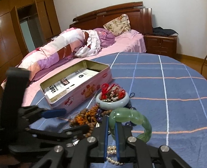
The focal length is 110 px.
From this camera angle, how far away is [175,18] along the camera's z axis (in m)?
1.254

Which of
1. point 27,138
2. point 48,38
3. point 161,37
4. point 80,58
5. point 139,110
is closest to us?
point 27,138

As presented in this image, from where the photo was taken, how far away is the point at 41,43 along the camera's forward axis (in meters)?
2.694

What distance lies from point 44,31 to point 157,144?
10.773ft

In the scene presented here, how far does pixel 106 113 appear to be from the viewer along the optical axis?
19.7cm

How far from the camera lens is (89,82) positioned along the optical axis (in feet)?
0.888

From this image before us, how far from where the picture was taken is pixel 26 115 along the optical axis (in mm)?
142

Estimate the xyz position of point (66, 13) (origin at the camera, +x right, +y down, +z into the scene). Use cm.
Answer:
(-105.3, -199.7, 240.2)

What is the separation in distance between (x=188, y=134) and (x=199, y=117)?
0.048 metres

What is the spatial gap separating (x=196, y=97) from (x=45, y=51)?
1156 millimetres

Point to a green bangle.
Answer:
[130, 114]

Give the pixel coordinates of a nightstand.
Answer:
[160,44]

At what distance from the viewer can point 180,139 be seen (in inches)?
4.90

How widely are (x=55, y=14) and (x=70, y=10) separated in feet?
2.294

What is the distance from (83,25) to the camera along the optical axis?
86.05 inches

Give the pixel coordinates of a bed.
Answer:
[127,44]

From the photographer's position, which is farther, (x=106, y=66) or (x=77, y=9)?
(x=77, y=9)

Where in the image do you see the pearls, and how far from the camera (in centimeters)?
(113, 161), 13.0 centimeters

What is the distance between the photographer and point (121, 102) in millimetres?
202

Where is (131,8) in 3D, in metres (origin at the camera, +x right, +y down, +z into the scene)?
(0.472, -1.361, 1.506)

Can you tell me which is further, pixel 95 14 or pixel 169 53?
pixel 95 14
